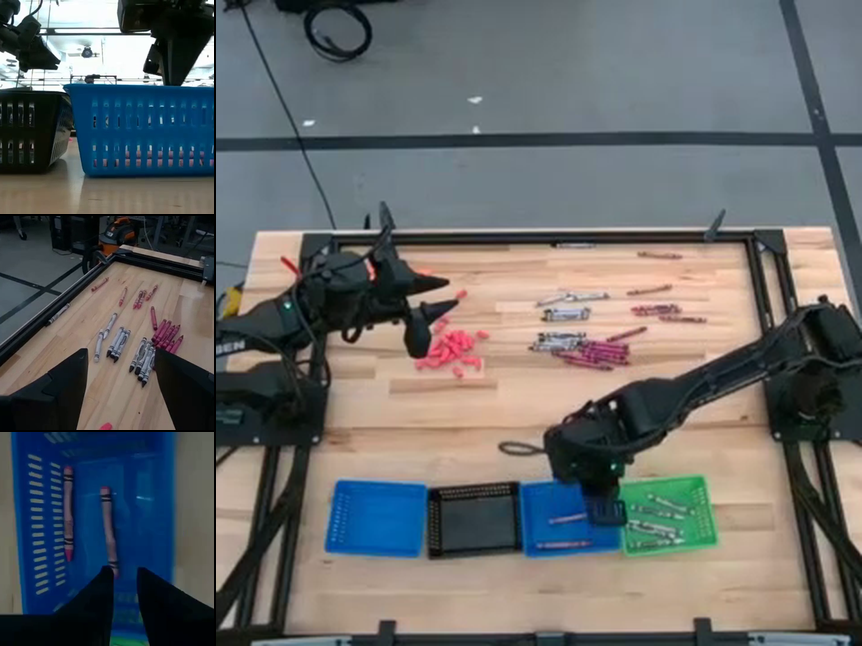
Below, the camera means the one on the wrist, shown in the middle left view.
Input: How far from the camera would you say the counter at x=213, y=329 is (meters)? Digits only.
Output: 0.443
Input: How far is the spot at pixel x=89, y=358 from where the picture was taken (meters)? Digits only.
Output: 0.356
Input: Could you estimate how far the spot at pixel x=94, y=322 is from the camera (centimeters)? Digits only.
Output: 43.5
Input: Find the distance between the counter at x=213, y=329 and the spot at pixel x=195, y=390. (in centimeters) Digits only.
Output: 43.2
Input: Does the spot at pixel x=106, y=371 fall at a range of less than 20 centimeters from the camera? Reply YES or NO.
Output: NO.
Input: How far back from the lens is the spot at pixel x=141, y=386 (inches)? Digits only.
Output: 12.5
